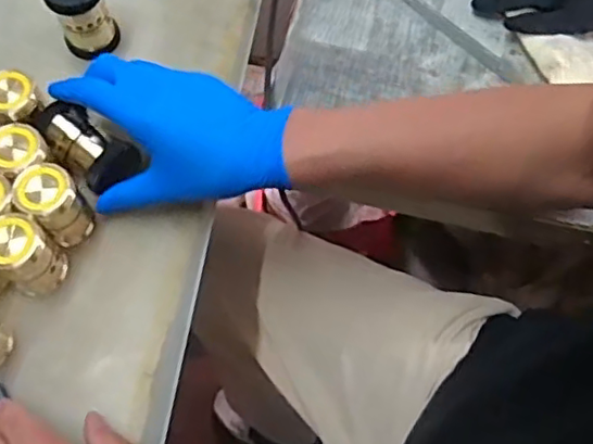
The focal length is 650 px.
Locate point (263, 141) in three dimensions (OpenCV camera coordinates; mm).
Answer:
(-22, -56, 447)

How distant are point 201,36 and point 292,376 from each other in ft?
1.069

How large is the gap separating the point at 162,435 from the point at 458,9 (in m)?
0.429

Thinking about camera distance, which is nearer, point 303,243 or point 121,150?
point 121,150

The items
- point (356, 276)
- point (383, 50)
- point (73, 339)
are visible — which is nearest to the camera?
point (73, 339)

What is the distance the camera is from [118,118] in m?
0.446

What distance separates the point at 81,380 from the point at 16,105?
20.1cm

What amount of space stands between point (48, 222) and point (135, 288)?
0.077 metres

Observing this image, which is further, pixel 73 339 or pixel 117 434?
pixel 73 339

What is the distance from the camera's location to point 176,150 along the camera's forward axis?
17.60 inches

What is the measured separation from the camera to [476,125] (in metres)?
0.438

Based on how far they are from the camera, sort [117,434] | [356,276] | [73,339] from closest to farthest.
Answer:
[117,434] < [73,339] < [356,276]

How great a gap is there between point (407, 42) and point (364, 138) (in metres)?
0.167

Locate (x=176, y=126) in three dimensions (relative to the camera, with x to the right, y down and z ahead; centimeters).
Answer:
(-8.1, -6.6, 44.2)

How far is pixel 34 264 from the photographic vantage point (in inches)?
17.49

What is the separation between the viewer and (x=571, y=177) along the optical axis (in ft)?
1.451

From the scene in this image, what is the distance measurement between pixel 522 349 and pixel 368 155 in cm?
22.5

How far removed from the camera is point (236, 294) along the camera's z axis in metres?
0.650

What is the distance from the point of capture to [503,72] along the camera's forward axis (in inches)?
21.84

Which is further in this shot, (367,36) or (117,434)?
(367,36)

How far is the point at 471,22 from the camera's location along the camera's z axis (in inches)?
22.48

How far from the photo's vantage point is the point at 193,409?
1.142 metres

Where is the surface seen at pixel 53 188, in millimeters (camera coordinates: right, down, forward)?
(-163, -24, 442)
